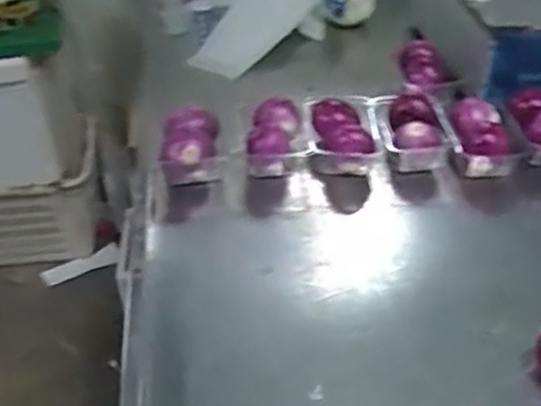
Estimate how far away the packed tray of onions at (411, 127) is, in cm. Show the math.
Opposite edges: (397, 94), (426, 172)
Real span ≈ 14.3 cm
Span in pixels = sqrt((426 - 397)^2 + (172 - 94)^2) = 83 px
Focal length ≈ 680 px
Distance = focal length * real span / span in pixels = 680 * 14.3 / 83 = 117.2 cm
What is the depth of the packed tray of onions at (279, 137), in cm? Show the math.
Opposite edges: (275, 97), (275, 178)
Real span ≈ 13.1 cm
Span in pixels = 178 - 97 = 81 px
Distance = focal length * real span / span in pixels = 680 * 13.1 / 81 = 110.0 cm
